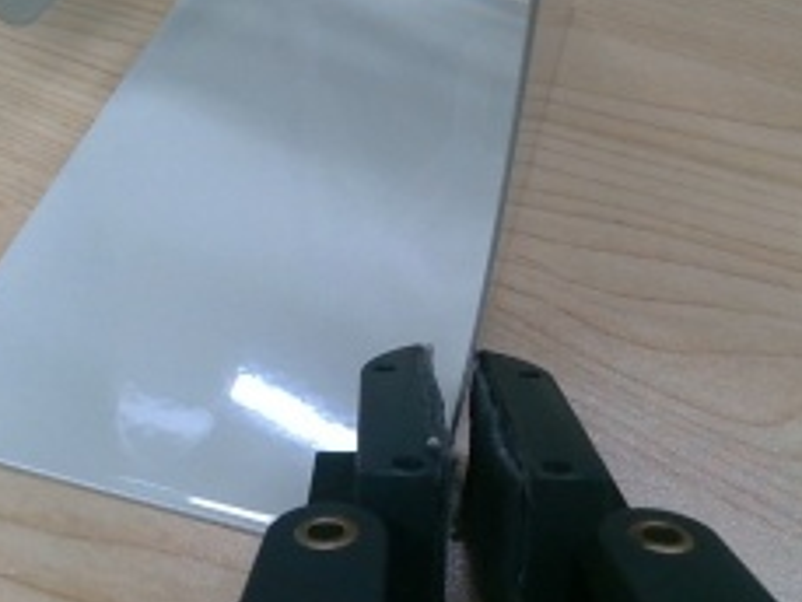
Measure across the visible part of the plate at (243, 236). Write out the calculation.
Real size ≈ 8.4 cm
Opposite edges: (57, 182), (482, 288)
Size in pixels = sqrt((482 - 57)^2 + (288 - 182)^2) = 438 px
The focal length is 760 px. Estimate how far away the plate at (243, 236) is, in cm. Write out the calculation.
Depth = focal length * real size / size in pixels = 760 * 8.4 / 438 = 14.6 cm
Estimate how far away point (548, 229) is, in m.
0.138
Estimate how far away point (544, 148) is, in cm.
14.8
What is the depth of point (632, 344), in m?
0.124
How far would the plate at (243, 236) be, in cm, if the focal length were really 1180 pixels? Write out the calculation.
Depth = focal length * real size / size in pixels = 1180 * 8.4 / 438 = 22.6 cm
